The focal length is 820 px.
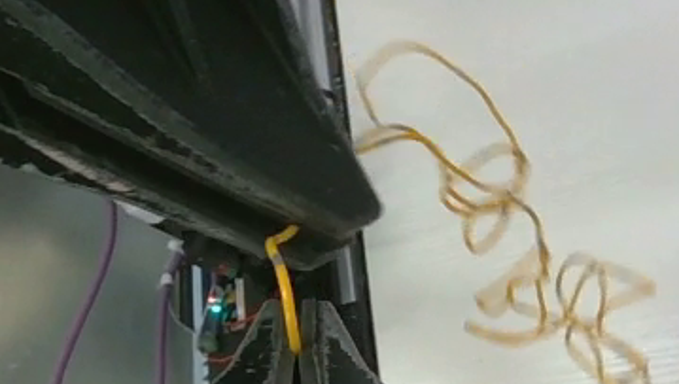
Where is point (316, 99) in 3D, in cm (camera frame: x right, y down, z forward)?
(-0.4, -1.8, 15.7)

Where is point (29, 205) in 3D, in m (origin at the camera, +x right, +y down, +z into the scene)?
(-0.279, 0.012, 0.723)

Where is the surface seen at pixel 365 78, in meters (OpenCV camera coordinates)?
(0.020, -0.087, 0.634)

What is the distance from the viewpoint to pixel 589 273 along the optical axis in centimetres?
50.3

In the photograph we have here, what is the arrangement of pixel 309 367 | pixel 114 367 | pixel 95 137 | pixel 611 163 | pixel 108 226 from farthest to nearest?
pixel 108 226, pixel 114 367, pixel 611 163, pixel 95 137, pixel 309 367

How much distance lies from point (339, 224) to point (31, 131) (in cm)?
5.7

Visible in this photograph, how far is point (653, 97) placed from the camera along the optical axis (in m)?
0.534

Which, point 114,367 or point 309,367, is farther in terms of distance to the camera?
point 114,367

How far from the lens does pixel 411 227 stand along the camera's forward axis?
0.564m

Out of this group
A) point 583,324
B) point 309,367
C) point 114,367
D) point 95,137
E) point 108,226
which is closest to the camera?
point 309,367

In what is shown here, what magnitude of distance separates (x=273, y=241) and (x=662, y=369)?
376mm

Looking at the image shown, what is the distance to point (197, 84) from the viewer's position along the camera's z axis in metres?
0.143

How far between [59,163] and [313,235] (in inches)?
1.93

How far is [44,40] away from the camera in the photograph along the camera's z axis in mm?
125

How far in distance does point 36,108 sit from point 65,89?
0.037 ft

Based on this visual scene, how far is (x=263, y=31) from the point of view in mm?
159

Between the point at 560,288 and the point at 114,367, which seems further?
the point at 114,367

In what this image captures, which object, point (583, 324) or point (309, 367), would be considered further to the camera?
point (583, 324)

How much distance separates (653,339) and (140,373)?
1.168 ft

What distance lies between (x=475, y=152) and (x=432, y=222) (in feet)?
0.189

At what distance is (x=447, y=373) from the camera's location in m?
0.511

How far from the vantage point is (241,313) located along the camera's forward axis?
57.9 centimetres

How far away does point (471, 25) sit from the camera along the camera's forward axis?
61.5 cm
